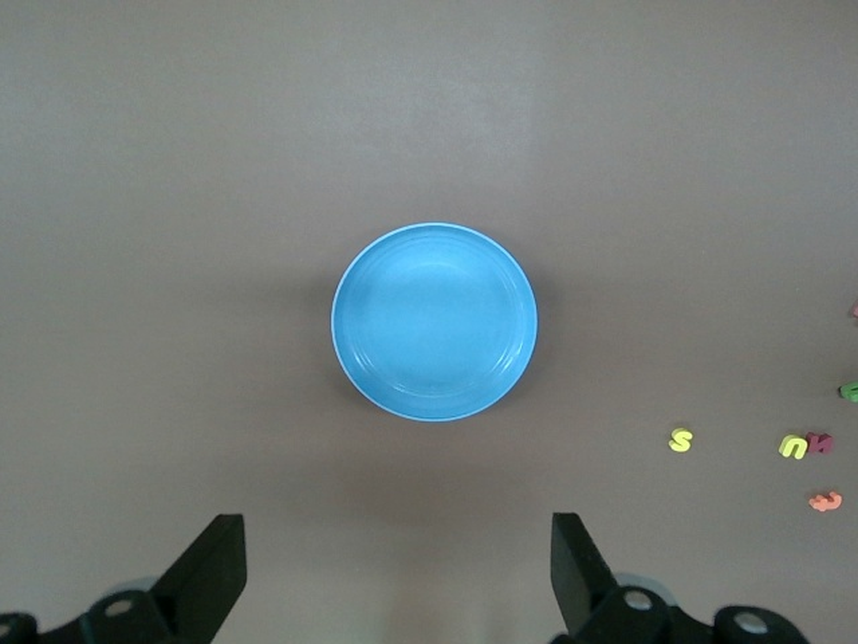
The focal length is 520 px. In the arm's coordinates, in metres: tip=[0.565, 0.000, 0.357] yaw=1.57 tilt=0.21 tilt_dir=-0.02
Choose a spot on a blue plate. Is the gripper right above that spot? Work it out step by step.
Blue plate: at (433, 315)
Going straight down, the gripper lands at: (423, 285)
Gap right in the picture ~ 0.009 m
Gap up in the picture ~ -0.031 m
Picture right, in the arm's axes = (cos(yaw), sin(yaw)) = (cos(1.57), sin(1.57)) = (0.001, 1.000)
Picture up, in the arm's axes = (-sin(yaw), cos(yaw)) = (-1.000, 0.001)
Move = gap right * picture right + gap up * picture up = 0.009 * (0.001, 1.000) + (-0.031) * (-1.000, 0.001) = (0.031, 0.009) m
New position = tip + move = (0.565, 0.000) + (0.031, 0.009) = (0.596, 0.009) m
Distance to move = sqrt(0.031**2 + 0.009**2) = 0.032 m
Lined up (within 0.02 m)? 0.032 >= 0.02, so no
